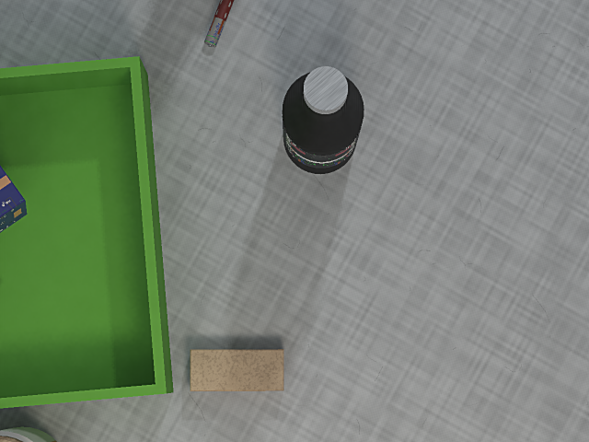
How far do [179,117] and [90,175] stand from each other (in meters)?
0.086

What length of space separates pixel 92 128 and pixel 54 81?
0.057 meters

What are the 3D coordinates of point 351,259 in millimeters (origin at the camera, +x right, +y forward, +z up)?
(46, 1319, -31)

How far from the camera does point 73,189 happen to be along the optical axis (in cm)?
132.1

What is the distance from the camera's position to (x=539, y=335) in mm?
1313

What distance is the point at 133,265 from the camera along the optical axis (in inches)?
51.79

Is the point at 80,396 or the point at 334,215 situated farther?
the point at 334,215

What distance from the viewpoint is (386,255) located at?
4.329 feet

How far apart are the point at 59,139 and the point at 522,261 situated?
388 mm

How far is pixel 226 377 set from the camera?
4.227 ft

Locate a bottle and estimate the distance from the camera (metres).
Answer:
[321,121], 1.141 metres

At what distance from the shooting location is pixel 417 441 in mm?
1305

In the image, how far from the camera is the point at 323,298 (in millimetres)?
1316

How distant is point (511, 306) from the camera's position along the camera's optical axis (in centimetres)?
131.6

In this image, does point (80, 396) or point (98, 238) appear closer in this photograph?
point (80, 396)

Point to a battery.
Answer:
(218, 22)

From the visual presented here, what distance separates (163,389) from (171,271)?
0.120 meters

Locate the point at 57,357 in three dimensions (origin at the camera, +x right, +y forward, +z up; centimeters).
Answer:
(-19.0, 130.8, -11.0)
